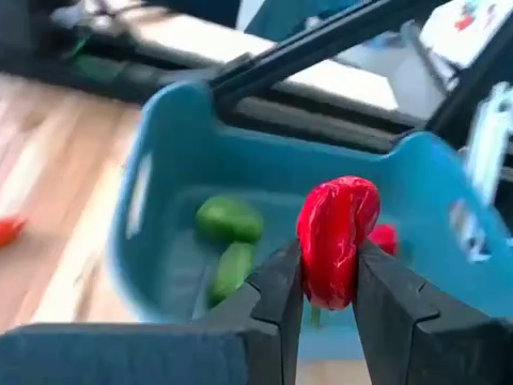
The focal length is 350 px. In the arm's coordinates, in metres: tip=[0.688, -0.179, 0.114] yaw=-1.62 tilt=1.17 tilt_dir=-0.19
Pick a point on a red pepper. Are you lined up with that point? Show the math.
Red pepper: at (335, 240)
Going straight down, the gripper lands at: (329, 256)
Gap right in the picture: about -0.006 m
Gap up in the picture: about -0.007 m (as if seen from straight overhead; perspective puts the point's pixel above the landing spot)
Picture right, in the arm's axes = (cos(yaw), sin(yaw)) = (cos(-1.62), sin(-1.62)) = (-0.049, -0.999)
Picture up, in the arm's axes = (-sin(yaw), cos(yaw)) = (0.999, -0.049)
Move = gap right * picture right + gap up * picture up = -0.006 * (-0.049, -0.999) + (-0.007) * (0.999, -0.049) = (-0.007, 0.006) m
Target = tip + move = (0.688, -0.179) + (-0.007, 0.006) = (0.681, -0.173) m
Distance to move = sqrt((-0.007)^2 + 0.006^2) = 0.009 m
Lined up (within 0.02 m)? 0.009 < 0.02, so yes
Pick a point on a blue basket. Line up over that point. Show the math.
Blue basket: at (184, 160)
Going straight down, the gripper lands at: (329, 256)
Gap right in the picture: about -0.063 m
Gap up in the picture: about 0.107 m
Picture right, in the arm's axes = (cos(yaw), sin(yaw)) = (cos(-1.62), sin(-1.62)) = (-0.049, -0.999)
Picture up, in the arm's axes = (-sin(yaw), cos(yaw)) = (0.999, -0.049)
Move = gap right * picture right + gap up * picture up = -0.063 * (-0.049, -0.999) + 0.107 * (0.999, -0.049) = (0.110, 0.058) m
Target = tip + move = (0.688, -0.179) + (0.110, 0.058) = (0.798, -0.121) m
Distance to move = sqrt(0.110^2 + 0.058^2) = 0.124 m
Lined up to begin with (within 0.02 m)? 0.124 >= 0.02, so no
